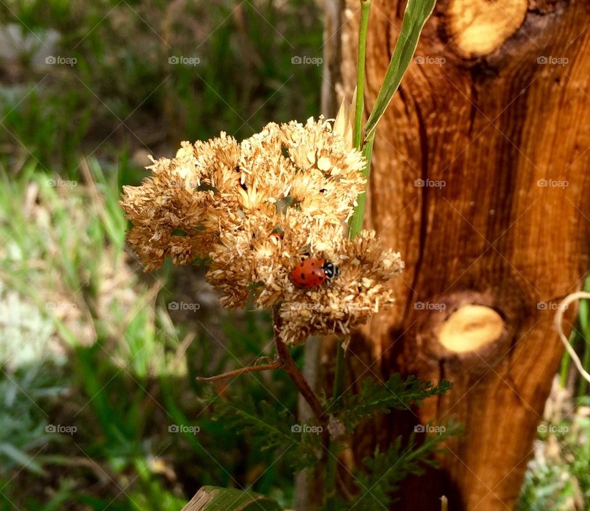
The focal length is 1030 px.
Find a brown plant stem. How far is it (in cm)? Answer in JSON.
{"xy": [294, 369], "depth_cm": 15.0}
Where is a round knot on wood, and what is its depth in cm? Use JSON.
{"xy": [470, 328], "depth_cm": 19.1}
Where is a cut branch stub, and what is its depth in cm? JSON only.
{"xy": [466, 330], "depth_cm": 19.1}
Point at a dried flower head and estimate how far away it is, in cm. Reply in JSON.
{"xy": [266, 223], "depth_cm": 13.8}
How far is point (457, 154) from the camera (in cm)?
17.8
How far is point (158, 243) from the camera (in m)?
0.143
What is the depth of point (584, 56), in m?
0.172
